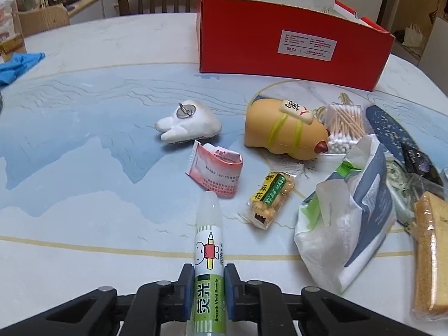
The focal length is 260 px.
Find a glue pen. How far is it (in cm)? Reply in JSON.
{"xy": [208, 313], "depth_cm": 12.2}
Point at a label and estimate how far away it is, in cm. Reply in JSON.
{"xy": [300, 44], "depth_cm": 28.4}
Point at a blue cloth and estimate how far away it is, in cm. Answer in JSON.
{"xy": [8, 72], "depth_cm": 32.4}
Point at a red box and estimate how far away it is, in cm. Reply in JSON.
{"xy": [251, 27], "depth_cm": 26.5}
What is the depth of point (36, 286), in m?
0.159
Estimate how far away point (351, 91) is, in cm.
33.1
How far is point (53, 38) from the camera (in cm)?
45.7
